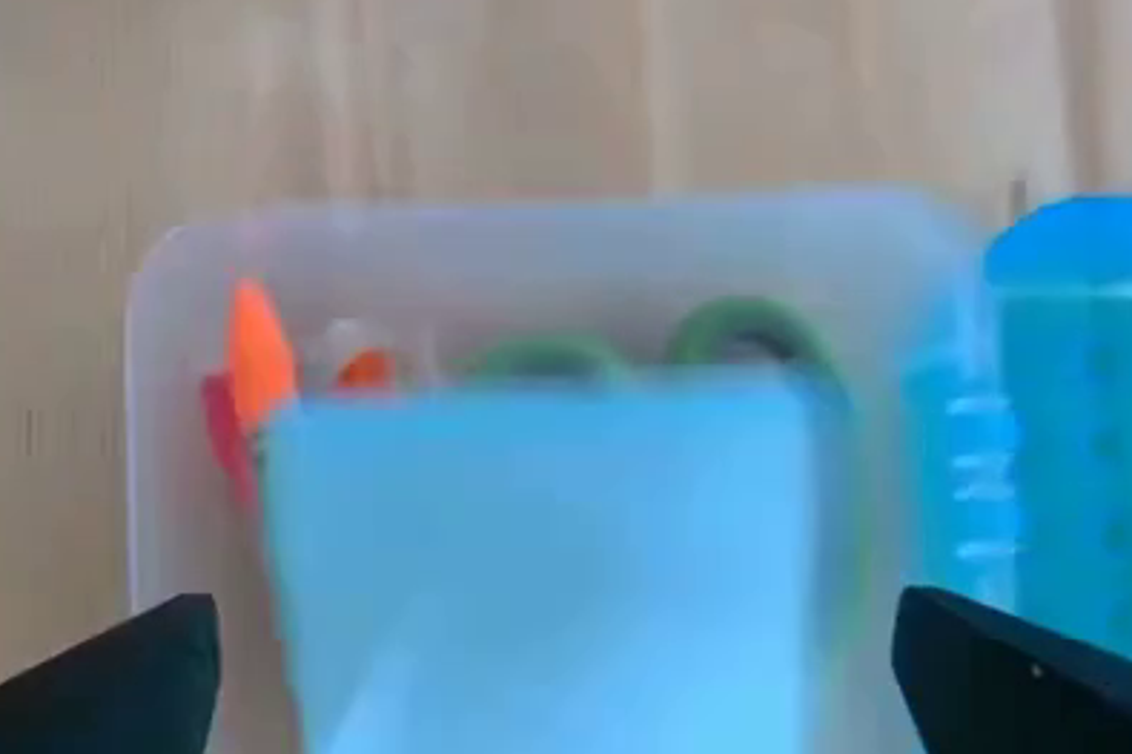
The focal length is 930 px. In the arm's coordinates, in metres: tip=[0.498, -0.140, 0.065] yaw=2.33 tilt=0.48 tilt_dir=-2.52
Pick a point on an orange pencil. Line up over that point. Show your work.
Orange pencil: at (253, 339)
Going straight down, the gripper lands at: (514, 613)
Gap right in the image ≈ -0.045 m
Gap up in the image ≈ 0.046 m
Image right, in the arm's axes = (cos(yaw), sin(yaw)) = (cos(2.33), sin(2.33)) = (-0.688, 0.725)
Image up, in the arm's axes = (-sin(yaw), cos(yaw)) = (-0.725, -0.688)
Move = gap right * image right + gap up * image up = -0.045 * (-0.688, 0.725) + 0.046 * (-0.725, -0.688) = (-0.002, -0.064) m
Target = tip + move = (0.498, -0.140) + (-0.002, -0.064) = (0.496, -0.204) m
Distance to move = sqrt((-0.002)^2 + (-0.064)^2) = 0.064 m
Lined up before moving (within 0.02 m)? 0.064 >= 0.02, so no
